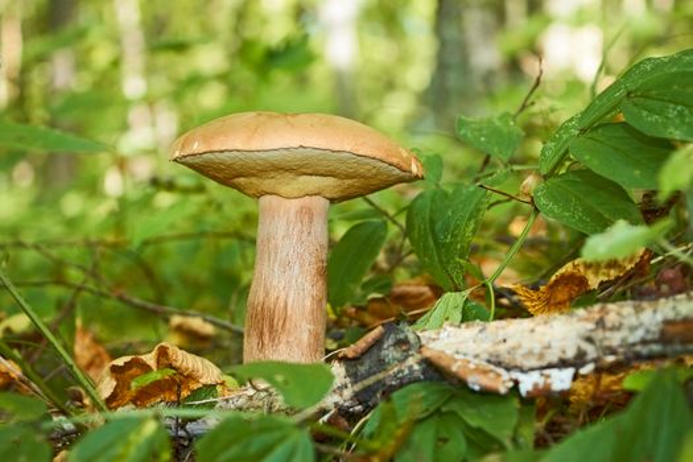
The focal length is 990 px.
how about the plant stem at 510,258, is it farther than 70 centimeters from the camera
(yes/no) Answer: no
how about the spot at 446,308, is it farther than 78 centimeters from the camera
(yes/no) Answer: no
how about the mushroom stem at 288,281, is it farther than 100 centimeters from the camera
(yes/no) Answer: no
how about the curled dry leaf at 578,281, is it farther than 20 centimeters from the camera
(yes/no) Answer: yes
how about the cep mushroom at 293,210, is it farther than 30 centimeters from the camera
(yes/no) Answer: yes
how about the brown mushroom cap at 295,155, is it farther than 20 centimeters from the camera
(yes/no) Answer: yes
